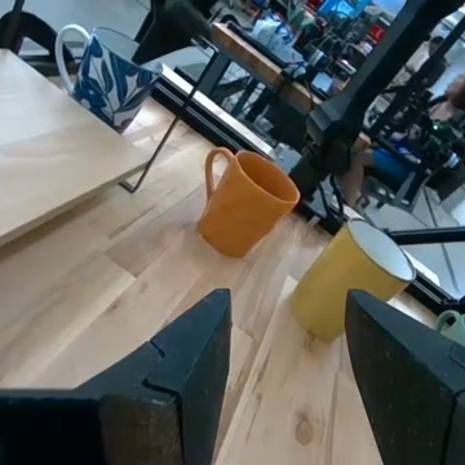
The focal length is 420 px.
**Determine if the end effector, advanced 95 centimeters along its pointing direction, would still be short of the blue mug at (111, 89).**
no

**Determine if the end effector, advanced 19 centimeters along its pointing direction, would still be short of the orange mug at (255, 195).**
yes

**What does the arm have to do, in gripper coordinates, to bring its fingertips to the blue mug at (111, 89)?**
left: 17.2 centimeters, up: 5.1 centimeters, forward: 39.6 centimeters

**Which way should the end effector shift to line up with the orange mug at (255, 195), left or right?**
left

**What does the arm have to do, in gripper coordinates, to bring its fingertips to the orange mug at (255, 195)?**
left: 1.2 centimeters, down: 5.5 centimeters, forward: 33.2 centimeters

